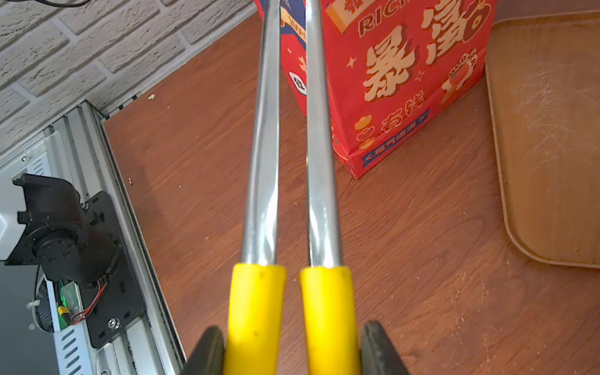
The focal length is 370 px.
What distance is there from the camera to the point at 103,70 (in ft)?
2.18

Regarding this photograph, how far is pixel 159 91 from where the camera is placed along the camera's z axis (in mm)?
608

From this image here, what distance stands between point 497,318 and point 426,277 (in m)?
0.07

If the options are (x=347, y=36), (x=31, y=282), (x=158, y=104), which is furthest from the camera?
(x=158, y=104)

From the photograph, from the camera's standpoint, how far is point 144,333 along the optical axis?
1.472 ft

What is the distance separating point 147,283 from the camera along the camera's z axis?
0.47 meters

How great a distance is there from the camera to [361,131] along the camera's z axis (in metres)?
0.38

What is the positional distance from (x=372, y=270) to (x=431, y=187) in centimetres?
11.2

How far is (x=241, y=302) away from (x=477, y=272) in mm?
362

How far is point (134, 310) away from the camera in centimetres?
45.4

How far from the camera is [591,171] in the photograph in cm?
38.7

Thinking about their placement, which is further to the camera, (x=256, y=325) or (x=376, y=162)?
(x=376, y=162)

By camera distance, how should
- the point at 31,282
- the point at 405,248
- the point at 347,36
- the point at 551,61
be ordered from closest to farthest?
the point at 347,36, the point at 405,248, the point at 551,61, the point at 31,282

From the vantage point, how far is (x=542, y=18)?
464mm

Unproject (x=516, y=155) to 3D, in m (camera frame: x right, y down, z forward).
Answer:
(0.244, -0.036, 0.413)

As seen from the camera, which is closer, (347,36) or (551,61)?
(347,36)

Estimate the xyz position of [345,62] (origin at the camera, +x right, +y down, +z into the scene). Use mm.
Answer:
(38, -99, 300)

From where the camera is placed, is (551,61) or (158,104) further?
(158,104)

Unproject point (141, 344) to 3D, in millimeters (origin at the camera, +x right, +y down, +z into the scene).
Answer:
(-182, 164, 445)

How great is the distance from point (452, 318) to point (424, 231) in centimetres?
8.2

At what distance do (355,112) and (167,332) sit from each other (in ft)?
1.06

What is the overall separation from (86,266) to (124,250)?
4.9cm

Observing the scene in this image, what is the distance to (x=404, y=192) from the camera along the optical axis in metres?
0.43
